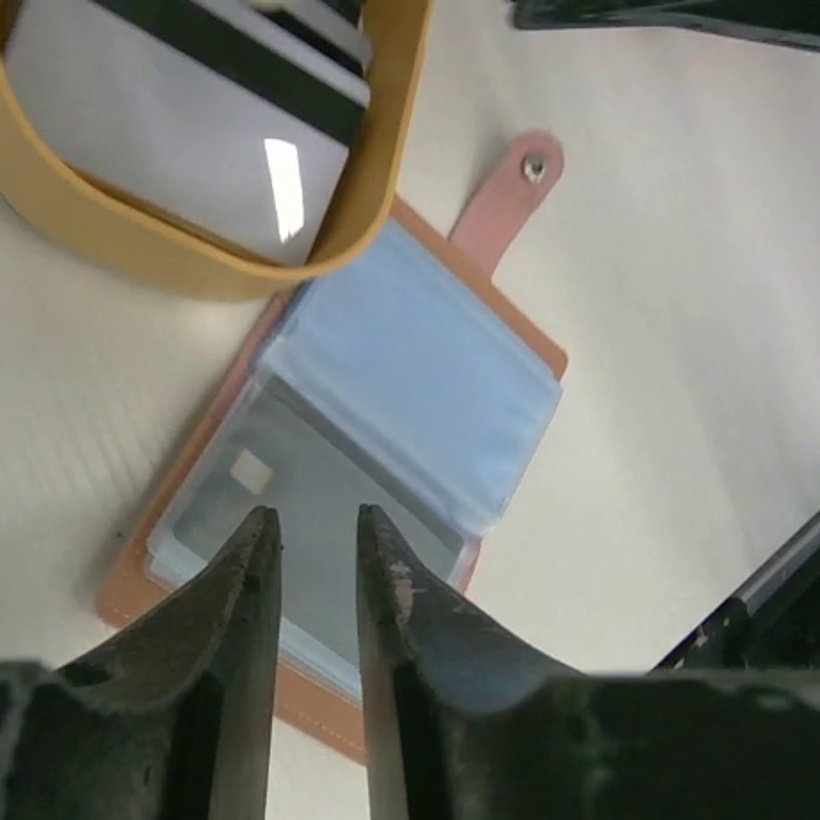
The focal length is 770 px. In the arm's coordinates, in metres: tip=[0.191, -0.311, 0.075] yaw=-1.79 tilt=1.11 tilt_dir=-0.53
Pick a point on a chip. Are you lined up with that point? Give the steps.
Chip: at (248, 472)
Where the gripper would land if lowered straight down: (190, 530)
Error right in the picture ≈ 0.016 m
Error up in the picture ≈ 0.017 m
Picture right, in the arm's axes = (cos(yaw), sin(yaw)) = (cos(-1.79), sin(-1.79)) = (-0.217, -0.976)
Picture up, in the arm's axes = (-sin(yaw), cos(yaw)) = (0.976, -0.217)
Move = error right × picture right + error up × picture up = 0.016 × (-0.217, -0.976) + 0.017 × (0.976, -0.217) = (0.013, -0.019) m
Target = tip + move = (0.191, -0.311) + (0.013, -0.019) = (0.204, -0.330) m
Distance to move = √(0.013² + (-0.019)²) = 0.023 m
Lined up (within 0.02 m)? 0.023 ≥ 0.02, so no
